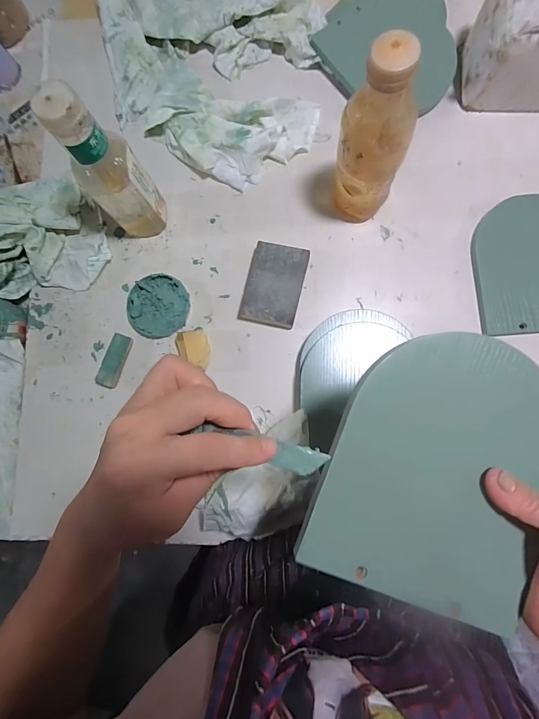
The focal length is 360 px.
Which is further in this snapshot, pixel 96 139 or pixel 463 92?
pixel 463 92

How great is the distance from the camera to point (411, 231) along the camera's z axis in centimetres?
47.0

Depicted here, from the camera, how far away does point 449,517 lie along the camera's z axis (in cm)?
23.6

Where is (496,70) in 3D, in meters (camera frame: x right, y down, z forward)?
(0.264, -0.336, 0.418)

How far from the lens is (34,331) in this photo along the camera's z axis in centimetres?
48.5

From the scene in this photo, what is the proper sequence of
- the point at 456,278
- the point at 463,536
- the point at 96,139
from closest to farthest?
the point at 463,536, the point at 96,139, the point at 456,278

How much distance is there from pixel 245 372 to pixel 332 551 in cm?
27.2

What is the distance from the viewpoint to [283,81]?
19.90 inches

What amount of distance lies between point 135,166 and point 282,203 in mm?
191

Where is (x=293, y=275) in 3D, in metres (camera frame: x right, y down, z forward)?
(0.029, -0.106, 0.451)

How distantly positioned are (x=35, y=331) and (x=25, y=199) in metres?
0.180

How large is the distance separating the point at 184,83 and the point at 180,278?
0.914 ft

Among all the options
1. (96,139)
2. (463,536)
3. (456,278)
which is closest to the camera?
(463,536)

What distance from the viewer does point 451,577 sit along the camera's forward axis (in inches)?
9.21

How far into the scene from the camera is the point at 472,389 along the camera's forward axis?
0.234 m

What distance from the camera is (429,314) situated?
458 millimetres

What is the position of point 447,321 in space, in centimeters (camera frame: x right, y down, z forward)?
(22.1, -4.8, 45.2)

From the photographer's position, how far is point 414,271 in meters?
0.466

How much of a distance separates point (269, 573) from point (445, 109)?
60.0 cm

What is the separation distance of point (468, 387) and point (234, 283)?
0.320 metres

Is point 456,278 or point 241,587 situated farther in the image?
point 456,278

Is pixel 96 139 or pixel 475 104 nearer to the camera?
pixel 96 139

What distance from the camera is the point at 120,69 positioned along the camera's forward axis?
1.639 ft
